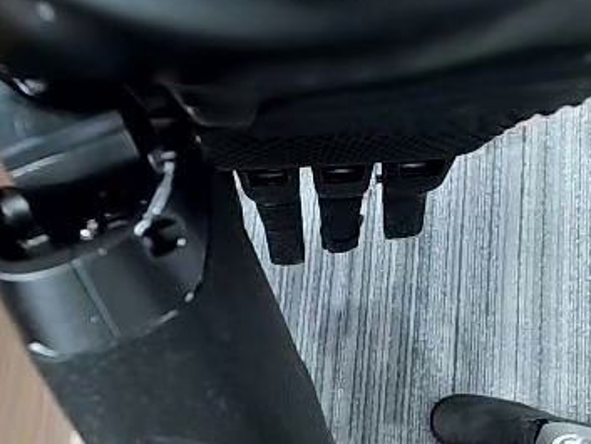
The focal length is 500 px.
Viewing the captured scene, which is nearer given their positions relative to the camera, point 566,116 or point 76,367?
point 76,367

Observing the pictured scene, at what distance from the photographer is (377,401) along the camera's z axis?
22.55 inches

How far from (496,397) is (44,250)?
56.2 centimetres

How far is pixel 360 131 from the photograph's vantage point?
0.231 ft

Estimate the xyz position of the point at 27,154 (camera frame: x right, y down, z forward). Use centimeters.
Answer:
(-3.1, -0.8, 6.0)

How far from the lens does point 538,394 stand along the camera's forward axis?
53.2cm

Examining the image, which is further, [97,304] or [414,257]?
[414,257]

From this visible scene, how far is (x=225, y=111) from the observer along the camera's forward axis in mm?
63

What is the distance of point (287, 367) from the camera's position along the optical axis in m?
0.079

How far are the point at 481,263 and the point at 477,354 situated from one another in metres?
0.103

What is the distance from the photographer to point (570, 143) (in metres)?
0.603

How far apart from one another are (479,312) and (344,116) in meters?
0.558

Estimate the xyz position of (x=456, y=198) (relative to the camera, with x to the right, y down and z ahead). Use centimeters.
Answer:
(18.9, -2.7, 62.1)

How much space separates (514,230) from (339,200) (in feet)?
1.688

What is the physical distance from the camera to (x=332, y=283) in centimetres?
63.0

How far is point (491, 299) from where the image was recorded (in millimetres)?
575

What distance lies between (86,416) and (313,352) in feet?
1.856

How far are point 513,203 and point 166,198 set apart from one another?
1.964 ft

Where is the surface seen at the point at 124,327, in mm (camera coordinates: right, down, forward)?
(-21, 13, 60)

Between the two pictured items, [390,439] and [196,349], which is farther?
[390,439]

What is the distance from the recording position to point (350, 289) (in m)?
0.622
